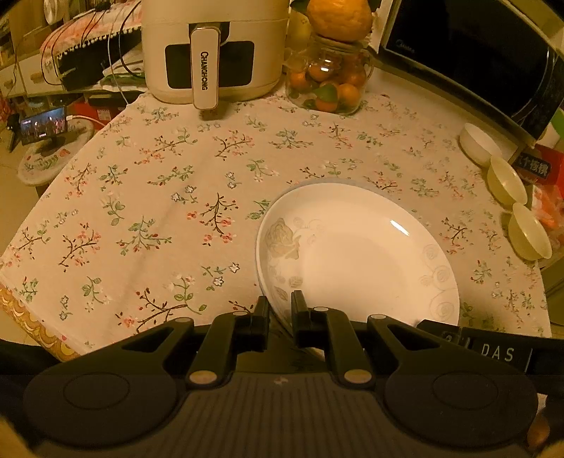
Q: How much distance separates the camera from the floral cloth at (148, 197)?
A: 253 mm.
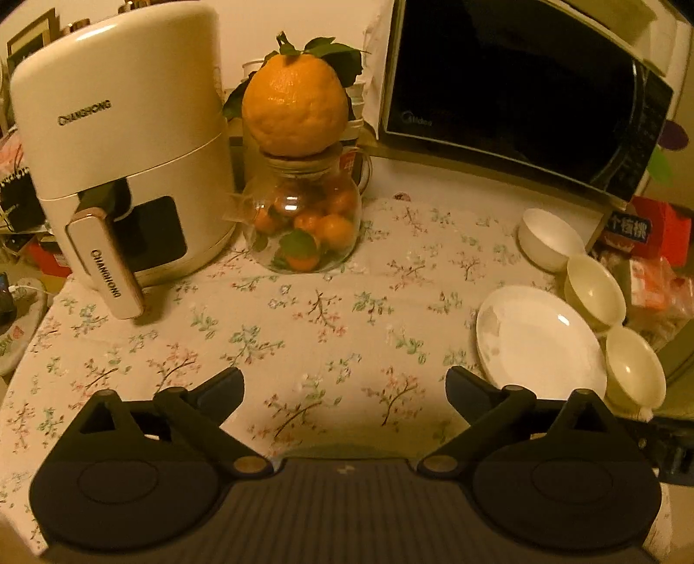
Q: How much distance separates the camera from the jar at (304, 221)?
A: 334 mm.
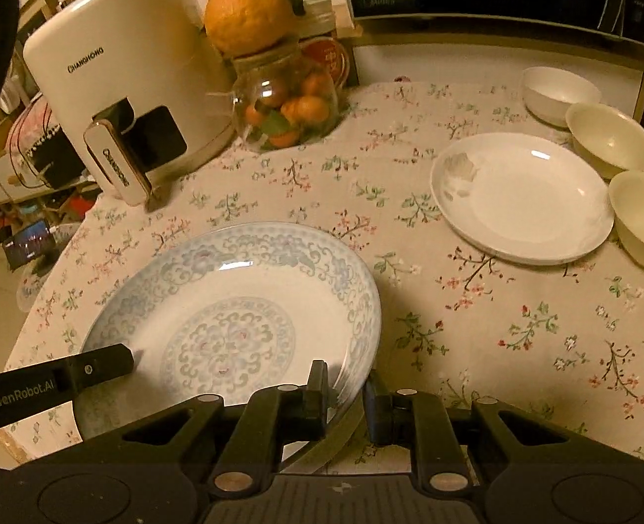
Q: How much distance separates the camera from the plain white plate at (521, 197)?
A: 306 mm.
